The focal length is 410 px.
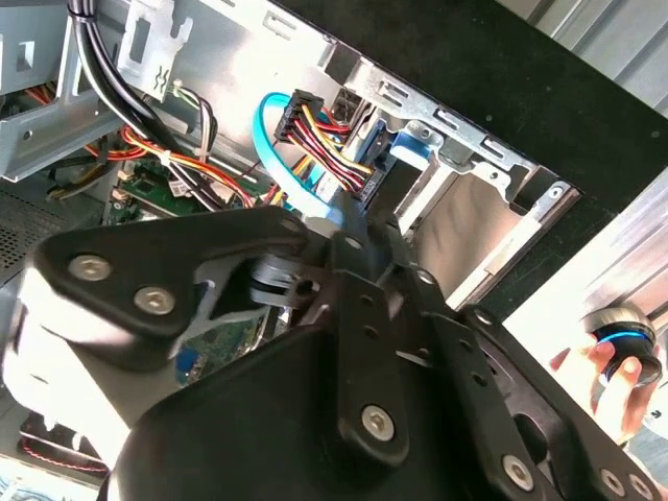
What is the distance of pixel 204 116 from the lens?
0.28 metres

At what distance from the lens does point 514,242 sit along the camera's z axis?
0.18m

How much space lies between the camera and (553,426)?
0.300ft

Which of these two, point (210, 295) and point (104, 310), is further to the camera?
point (210, 295)

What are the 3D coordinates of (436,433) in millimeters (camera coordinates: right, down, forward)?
(19, 35, 76)

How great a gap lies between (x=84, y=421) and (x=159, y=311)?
2.2 cm

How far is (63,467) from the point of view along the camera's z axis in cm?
33.0

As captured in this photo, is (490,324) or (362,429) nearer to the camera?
(362,429)

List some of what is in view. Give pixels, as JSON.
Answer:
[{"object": "light-blue cable", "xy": [289, 180]}]

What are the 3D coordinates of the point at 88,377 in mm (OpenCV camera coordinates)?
(-40, 21, 67)

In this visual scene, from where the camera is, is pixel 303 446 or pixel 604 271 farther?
pixel 604 271

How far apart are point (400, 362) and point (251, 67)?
28.5 centimetres

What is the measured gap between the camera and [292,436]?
0.07 m

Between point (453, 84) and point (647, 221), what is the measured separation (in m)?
0.31

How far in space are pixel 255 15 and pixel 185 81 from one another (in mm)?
206

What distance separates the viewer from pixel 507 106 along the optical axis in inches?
5.77

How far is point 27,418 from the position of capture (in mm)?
337

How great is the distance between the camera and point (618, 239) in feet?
1.18
